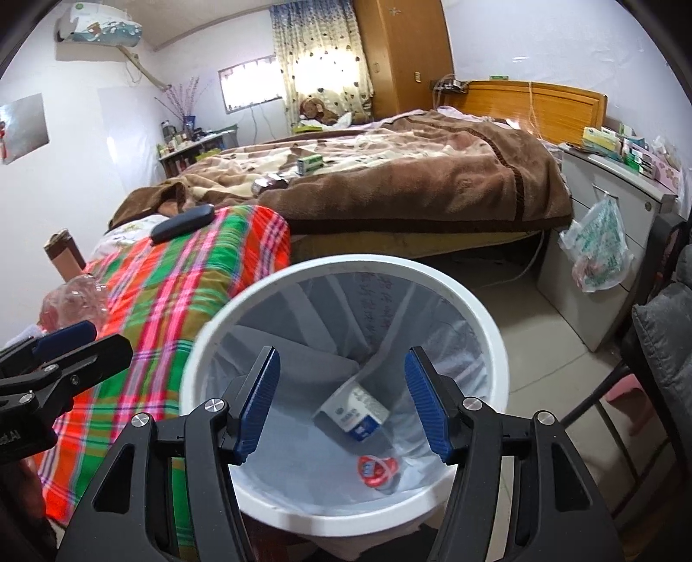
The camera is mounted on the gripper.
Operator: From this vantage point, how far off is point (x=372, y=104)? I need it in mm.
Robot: 2179 millimetres.
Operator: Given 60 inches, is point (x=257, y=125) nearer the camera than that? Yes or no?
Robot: No.
